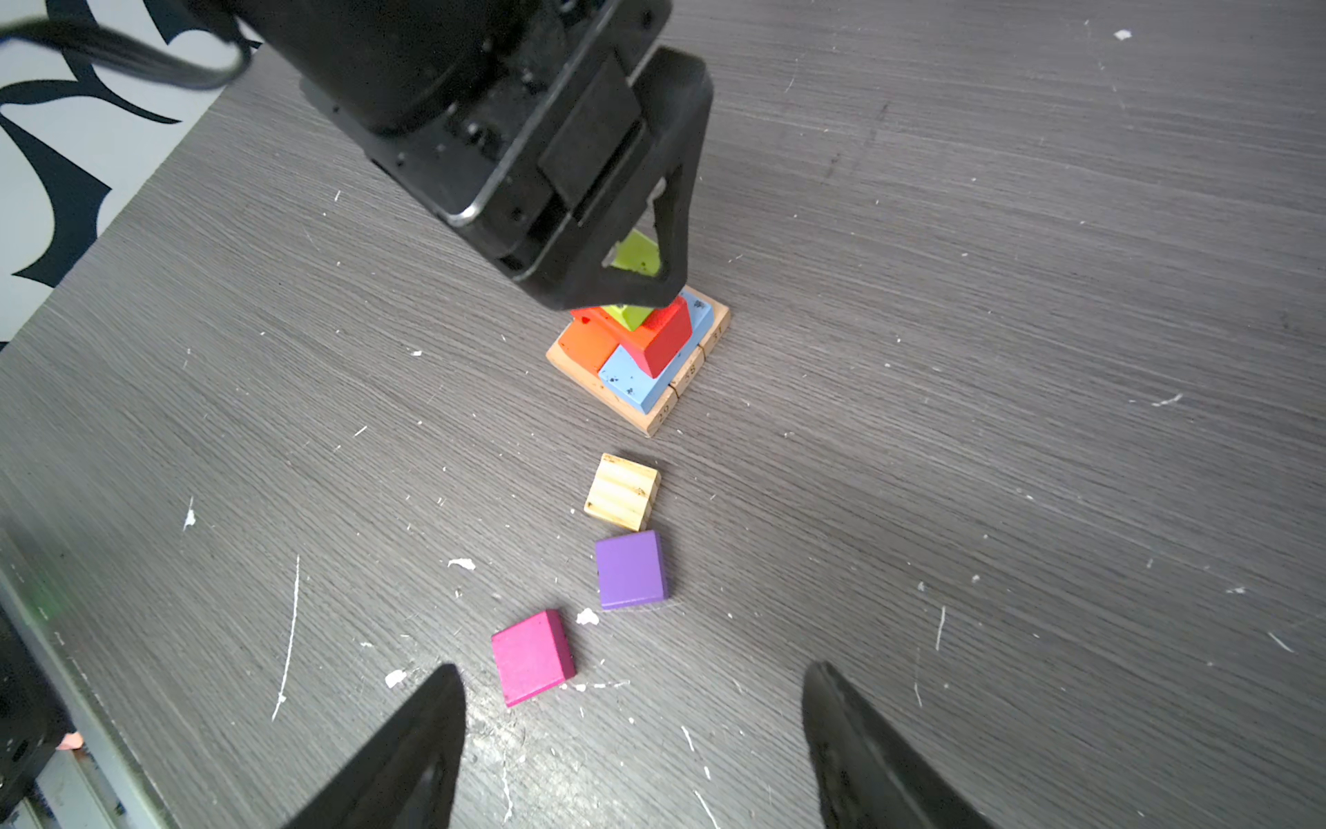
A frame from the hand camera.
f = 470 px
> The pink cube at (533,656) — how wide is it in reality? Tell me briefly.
The breadth of the pink cube at (533,656) is about 3.3 cm.
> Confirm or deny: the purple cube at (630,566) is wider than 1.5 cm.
yes
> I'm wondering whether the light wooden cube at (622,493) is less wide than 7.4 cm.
yes
